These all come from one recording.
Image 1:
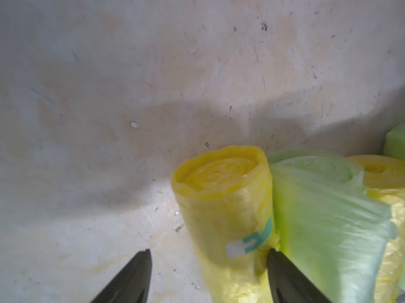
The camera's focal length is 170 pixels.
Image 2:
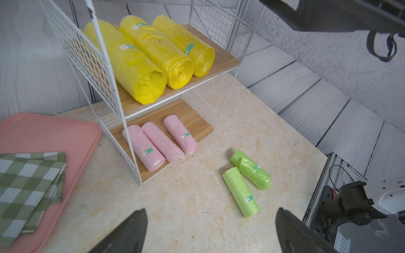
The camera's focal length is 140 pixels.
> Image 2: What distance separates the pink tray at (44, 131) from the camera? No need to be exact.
37 cm
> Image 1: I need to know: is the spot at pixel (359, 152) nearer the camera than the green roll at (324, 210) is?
no
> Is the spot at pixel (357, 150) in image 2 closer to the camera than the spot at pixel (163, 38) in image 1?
no
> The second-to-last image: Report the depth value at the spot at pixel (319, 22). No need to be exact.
10 cm
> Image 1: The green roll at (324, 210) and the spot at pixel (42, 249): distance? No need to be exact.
17 cm
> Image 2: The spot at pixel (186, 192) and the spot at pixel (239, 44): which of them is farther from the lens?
the spot at pixel (239, 44)
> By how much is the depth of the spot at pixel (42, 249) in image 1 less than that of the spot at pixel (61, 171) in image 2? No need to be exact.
22 cm
